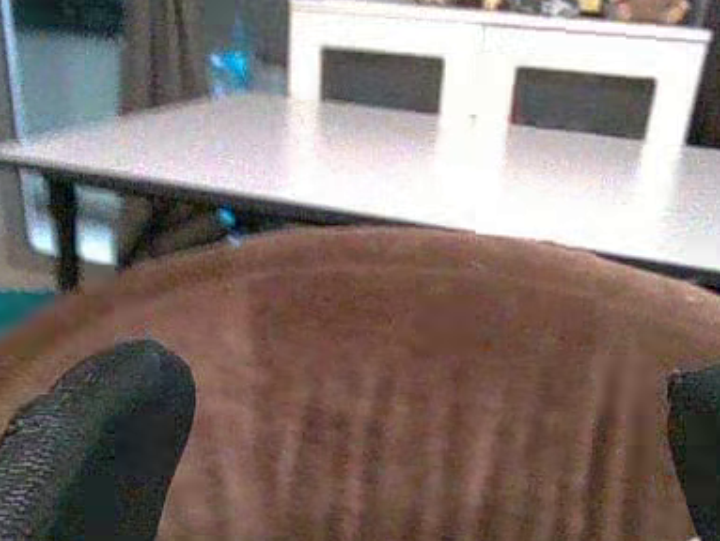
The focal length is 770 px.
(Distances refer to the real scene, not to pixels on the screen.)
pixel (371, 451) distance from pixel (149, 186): 16.0 inches
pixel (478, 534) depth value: 23.0 inches
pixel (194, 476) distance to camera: 23.5 inches
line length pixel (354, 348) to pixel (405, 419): 2.8 inches
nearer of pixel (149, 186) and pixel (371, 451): Pixel (371, 451)
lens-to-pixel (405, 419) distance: 23.8 inches
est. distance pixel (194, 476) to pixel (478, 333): 10.0 inches
